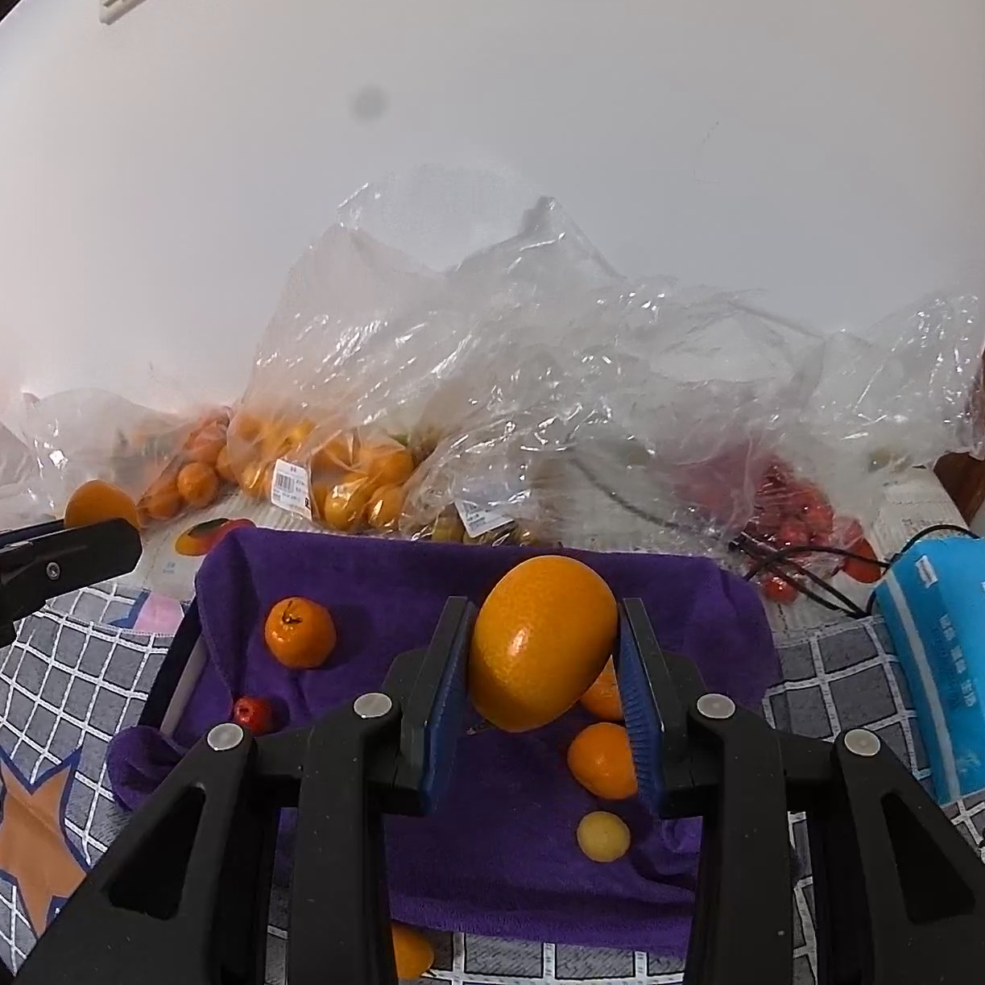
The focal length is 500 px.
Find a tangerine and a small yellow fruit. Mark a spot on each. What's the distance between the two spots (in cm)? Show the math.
Tangerine: at (545, 627), depth ~ 10.0 cm
Small yellow fruit: at (604, 838), depth ~ 17.7 cm
Offset in the image plane ~ 12.7 cm
Depth offset = 17.7 - 10.0 = 7.7 cm
Distance = sqrt(offset in the image plane**2 + depth offset**2) = sqrt(12.7**2 + 7.7**2) = 14.9 cm
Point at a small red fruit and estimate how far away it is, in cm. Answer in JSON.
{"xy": [254, 713], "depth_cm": 22.1}
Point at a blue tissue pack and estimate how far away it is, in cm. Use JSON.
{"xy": [948, 601], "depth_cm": 20.3}
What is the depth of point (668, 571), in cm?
27.6
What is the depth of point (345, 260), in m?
0.249
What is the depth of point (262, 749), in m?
0.066
